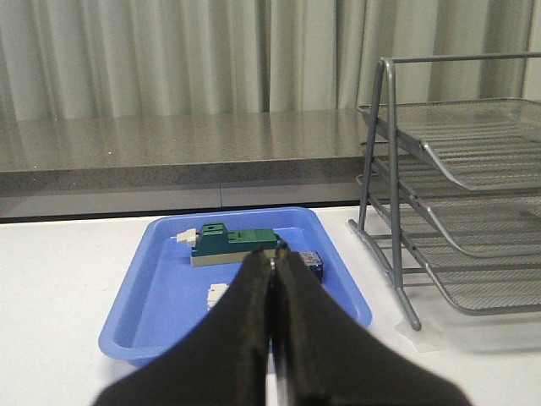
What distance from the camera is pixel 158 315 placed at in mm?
467

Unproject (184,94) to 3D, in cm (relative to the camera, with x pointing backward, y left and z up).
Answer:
(-131.9, 27.4, 28.5)

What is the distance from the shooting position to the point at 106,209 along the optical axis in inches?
30.01

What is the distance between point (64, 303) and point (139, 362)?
0.186 m

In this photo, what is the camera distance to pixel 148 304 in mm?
487

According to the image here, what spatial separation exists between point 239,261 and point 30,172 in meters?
0.422

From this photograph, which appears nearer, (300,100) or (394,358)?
(394,358)

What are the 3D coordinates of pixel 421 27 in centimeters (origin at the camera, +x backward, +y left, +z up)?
(-123.1, -44.3, 46.1)

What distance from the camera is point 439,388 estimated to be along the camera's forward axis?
61 mm

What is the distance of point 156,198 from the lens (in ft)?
2.485

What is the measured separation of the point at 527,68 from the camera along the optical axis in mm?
1300

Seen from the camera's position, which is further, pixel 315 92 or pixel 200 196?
pixel 315 92

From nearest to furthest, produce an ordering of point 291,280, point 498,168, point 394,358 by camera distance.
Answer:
point 394,358
point 291,280
point 498,168

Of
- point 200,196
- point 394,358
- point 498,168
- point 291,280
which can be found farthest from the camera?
point 200,196

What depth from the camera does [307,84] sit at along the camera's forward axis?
4.227 feet

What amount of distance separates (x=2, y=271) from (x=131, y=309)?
0.858ft

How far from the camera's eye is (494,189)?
0.369 metres

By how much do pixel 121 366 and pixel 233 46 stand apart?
1.061 meters

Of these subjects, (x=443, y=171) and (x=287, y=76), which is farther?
(x=287, y=76)

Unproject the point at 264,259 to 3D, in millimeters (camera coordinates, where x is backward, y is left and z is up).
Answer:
(-117, 2, -21)

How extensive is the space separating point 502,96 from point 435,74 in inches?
9.00

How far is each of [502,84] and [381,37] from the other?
1.384 feet

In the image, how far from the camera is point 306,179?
0.758m
